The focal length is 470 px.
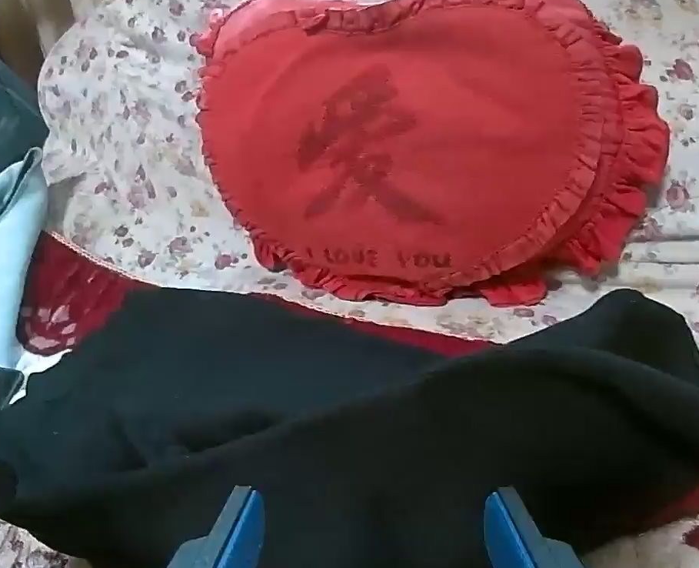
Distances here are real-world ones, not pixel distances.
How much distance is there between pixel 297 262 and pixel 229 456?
303mm

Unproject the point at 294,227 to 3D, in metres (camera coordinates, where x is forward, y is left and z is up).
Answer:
(0.429, 0.049, 0.052)

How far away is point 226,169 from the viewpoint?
441 mm

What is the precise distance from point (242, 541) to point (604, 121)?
364 millimetres

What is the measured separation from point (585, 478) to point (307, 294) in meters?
0.34

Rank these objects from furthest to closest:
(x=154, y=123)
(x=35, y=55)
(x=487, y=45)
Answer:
(x=35, y=55)
(x=154, y=123)
(x=487, y=45)

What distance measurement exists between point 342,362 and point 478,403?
13.4 centimetres

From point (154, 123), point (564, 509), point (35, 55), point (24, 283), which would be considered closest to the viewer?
point (564, 509)

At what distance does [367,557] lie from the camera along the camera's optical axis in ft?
0.55

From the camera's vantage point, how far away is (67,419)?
28.8 centimetres

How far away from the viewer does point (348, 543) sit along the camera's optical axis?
170mm

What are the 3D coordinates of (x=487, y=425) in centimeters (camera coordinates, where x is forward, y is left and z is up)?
(17.0, -5.3, -5.3)

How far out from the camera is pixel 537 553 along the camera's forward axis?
7.7 centimetres

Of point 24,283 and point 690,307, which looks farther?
point 24,283

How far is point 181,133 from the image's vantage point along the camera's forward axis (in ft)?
1.92

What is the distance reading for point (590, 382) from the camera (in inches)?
6.29

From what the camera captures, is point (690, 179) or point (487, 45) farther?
point (690, 179)

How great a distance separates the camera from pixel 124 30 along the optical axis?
62.4 cm

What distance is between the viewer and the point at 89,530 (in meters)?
0.17

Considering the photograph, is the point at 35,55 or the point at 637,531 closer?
the point at 637,531

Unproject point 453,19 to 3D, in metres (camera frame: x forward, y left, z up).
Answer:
(0.308, -0.073, 0.200)

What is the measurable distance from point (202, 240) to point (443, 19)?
40.0cm

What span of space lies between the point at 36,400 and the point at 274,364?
217 mm
